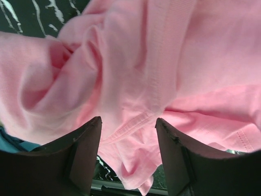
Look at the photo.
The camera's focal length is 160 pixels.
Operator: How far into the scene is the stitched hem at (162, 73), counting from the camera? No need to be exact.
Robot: 14 centimeters
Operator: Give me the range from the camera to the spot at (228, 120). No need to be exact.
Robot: 17 centimeters
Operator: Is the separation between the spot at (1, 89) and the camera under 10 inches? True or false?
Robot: True
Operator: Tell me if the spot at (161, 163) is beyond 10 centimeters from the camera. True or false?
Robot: True
